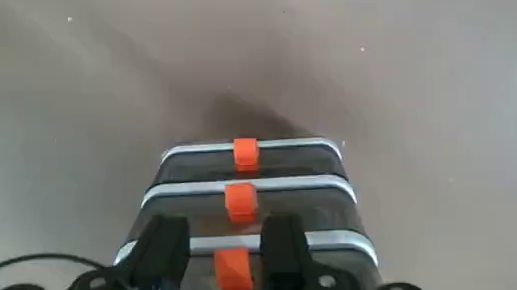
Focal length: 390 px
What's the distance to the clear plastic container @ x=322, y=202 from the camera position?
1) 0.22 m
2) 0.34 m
1)
